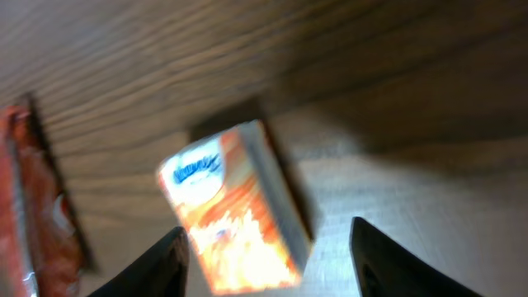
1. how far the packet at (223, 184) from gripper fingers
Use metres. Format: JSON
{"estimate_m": 0.030}
